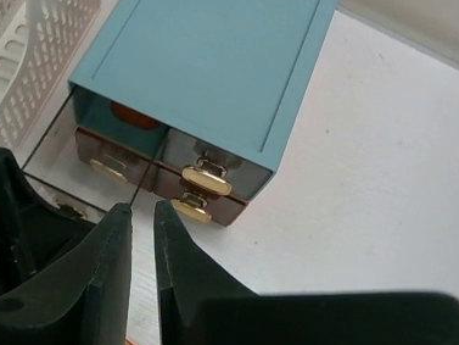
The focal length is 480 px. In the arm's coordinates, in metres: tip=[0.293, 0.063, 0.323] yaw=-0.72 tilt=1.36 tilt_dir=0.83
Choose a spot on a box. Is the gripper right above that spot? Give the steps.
Box: pixel (219, 24)
Where the gripper would land: (115, 335)
Offset right in the image ≈ 0.070 m
Offset up in the image ≈ 0.214 m
Image right, in the arm's axes = (cos(yaw), sin(yaw)) = (cos(-0.72), sin(-0.72)) = (0.752, -0.659)
Image up, in the arm's axes = (-sin(yaw), cos(yaw)) = (0.659, 0.752)
Move = offset right * image right + offset up * image up = 0.070 * (0.752, -0.659) + 0.214 * (0.659, 0.752) = (0.194, 0.115) m
New position = tip + move = (0.293, 0.063) + (0.194, 0.115) = (0.487, 0.178) m
Distance to move = sqrt(0.194^2 + 0.115^2) = 0.226 m
Lined up (within 0.02 m)? 0.226 >= 0.02, so no
